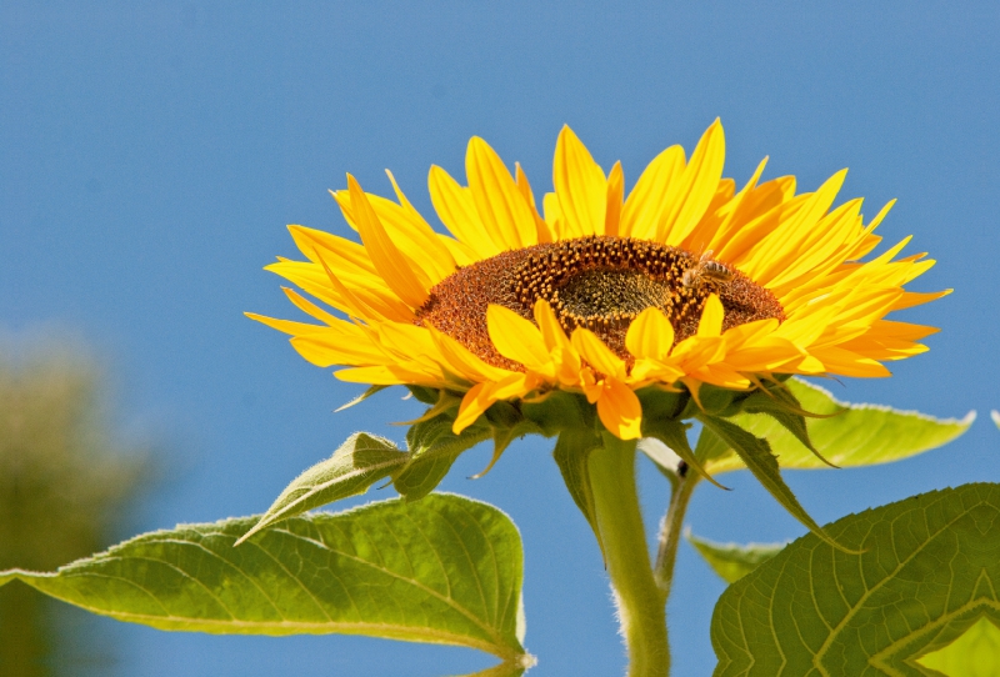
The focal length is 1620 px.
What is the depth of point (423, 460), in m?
0.420
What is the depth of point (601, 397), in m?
0.415
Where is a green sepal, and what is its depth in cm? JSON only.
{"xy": [334, 479], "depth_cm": 42.3}
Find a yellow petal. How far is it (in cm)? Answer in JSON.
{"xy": [385, 250], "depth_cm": 50.1}
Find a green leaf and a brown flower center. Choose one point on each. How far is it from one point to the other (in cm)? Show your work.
Green leaf: pixel (846, 434), depth ~ 53.3 cm
Brown flower center: pixel (591, 291), depth ~ 50.9 cm
Offset in the image plane ~ 9.7 cm
Depth offset = 53.3 - 50.9 = 2.4 cm
Distance = sqrt(offset in the image plane**2 + depth offset**2) = sqrt(9.7**2 + 2.4**2) = 10.0 cm
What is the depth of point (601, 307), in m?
0.505
